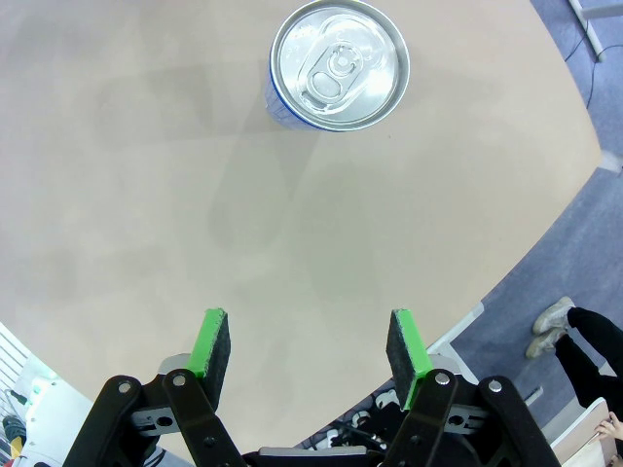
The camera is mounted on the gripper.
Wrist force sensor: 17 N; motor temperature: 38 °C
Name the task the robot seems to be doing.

reaching to pick up a can

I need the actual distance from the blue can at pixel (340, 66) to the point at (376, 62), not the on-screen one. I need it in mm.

about 14 mm

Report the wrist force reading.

17 N

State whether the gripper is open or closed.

open

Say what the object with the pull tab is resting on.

a beige tabletop

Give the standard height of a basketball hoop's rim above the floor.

10 feet (about 3.05 m)

